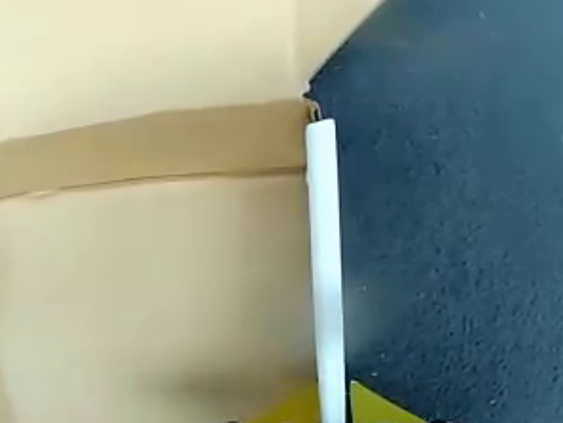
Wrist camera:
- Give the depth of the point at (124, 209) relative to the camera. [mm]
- about 116 mm
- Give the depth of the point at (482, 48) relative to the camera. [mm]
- about 108 mm
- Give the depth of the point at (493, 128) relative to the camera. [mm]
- about 105 mm
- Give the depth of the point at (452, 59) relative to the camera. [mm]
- about 108 mm
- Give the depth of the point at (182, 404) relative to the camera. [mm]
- about 111 mm
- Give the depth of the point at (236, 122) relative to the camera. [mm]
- about 114 mm
